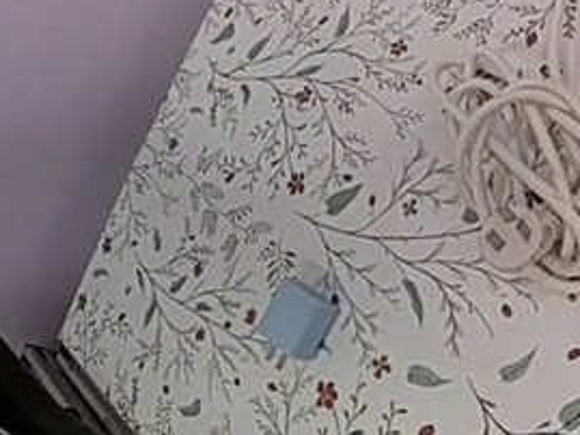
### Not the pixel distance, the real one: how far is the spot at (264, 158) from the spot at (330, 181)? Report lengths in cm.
7.9

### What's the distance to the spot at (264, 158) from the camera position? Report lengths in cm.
58.8

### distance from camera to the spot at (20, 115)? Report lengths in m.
0.693

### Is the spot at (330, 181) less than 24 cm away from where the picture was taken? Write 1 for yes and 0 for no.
0

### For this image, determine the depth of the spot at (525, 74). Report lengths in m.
0.442

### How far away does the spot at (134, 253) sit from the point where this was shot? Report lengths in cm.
67.6

